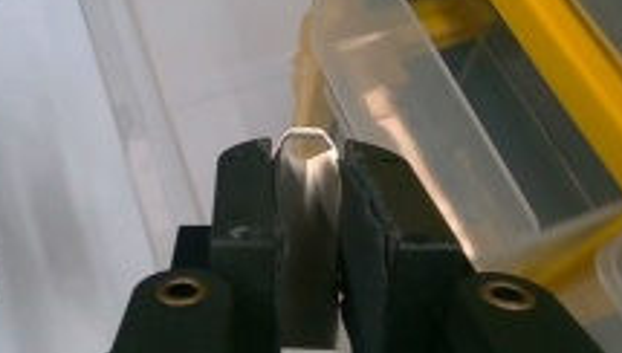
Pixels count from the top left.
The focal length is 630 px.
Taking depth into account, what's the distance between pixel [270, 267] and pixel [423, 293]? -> about 0.018m
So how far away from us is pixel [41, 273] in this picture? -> about 0.318m
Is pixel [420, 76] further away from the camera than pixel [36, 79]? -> no
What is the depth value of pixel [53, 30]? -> about 0.386m
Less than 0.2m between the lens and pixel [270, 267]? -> yes
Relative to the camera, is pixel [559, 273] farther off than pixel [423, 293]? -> yes
